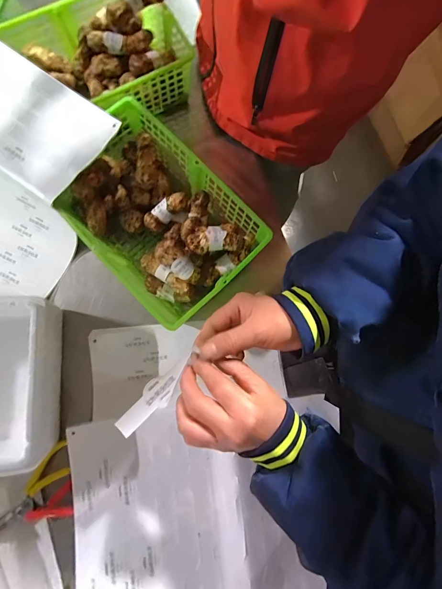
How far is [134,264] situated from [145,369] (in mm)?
186

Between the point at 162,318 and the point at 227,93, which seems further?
the point at 227,93

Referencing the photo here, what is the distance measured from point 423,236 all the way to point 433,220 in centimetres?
1.9

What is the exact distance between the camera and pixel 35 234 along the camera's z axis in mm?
543

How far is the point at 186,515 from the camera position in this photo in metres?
0.460

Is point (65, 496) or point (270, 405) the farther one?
point (65, 496)

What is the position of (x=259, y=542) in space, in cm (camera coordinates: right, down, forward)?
(5.4, 34.8, 42.3)

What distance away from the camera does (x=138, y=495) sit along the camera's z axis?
1.520 ft

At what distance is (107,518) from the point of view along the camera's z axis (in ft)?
1.505

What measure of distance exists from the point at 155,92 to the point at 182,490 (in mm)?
677

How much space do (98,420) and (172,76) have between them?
1.957ft

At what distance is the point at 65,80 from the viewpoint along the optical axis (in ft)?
1.874

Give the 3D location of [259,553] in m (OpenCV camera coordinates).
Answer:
(0.054, 0.363, 0.421)

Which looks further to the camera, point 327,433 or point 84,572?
point 84,572

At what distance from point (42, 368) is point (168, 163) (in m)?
0.411

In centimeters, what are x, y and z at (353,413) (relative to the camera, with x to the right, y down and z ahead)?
(18.5, 16.6, 42.0)

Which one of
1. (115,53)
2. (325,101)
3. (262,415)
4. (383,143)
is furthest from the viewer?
(383,143)

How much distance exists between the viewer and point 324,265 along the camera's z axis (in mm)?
288

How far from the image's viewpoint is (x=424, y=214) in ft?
0.962

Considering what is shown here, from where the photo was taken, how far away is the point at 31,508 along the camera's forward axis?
0.458 meters

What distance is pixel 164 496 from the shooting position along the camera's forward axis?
0.463 m

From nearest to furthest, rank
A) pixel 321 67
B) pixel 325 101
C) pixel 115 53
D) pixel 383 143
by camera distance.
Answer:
pixel 321 67, pixel 325 101, pixel 115 53, pixel 383 143

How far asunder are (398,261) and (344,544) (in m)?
0.249
